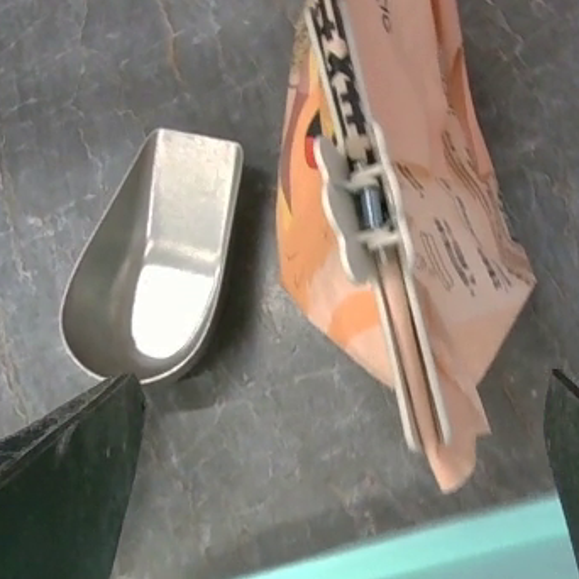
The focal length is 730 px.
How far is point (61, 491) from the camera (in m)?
0.108
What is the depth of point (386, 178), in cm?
22.3
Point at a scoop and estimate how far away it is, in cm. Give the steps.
Location: (141, 295)
Edge pixels: (88, 243), (223, 270)
Size in the image = √((223 − 88)² + (270 − 243)²) = 138 px
Actual size ≈ 7.2 cm
Distance from the camera = focal length × actual size / size in the image = 730 × 7.2 / 138 = 38.1 cm
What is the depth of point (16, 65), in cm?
45.3
